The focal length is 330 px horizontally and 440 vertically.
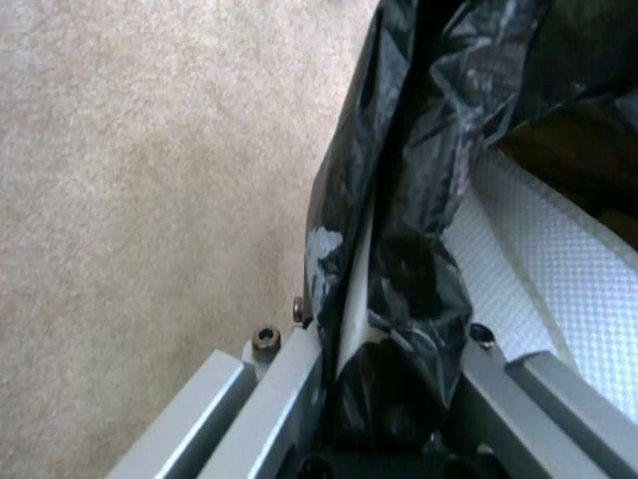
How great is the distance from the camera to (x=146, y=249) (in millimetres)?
320

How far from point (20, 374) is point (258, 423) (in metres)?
0.291

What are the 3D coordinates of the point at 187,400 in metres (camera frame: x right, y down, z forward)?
(-0.032, 0.030, 0.078)

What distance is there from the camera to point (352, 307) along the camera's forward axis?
0.087m

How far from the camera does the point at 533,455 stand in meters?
0.066

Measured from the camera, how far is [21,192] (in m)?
0.273

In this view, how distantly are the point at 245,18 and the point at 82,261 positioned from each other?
0.303m

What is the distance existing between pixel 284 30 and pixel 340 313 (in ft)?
1.498

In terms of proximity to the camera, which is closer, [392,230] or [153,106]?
[392,230]

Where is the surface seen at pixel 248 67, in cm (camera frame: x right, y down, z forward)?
(-9.3, -16.7, 42.6)

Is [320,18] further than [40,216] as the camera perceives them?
Yes

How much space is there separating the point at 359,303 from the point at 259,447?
3.5cm

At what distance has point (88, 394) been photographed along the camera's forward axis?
0.904ft

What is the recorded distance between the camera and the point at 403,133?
3.16 inches

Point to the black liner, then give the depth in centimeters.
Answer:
[399, 266], 8.1 centimeters

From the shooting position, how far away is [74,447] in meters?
0.265

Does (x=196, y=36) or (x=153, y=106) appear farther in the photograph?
(x=196, y=36)

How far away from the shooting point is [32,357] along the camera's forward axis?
25.9cm
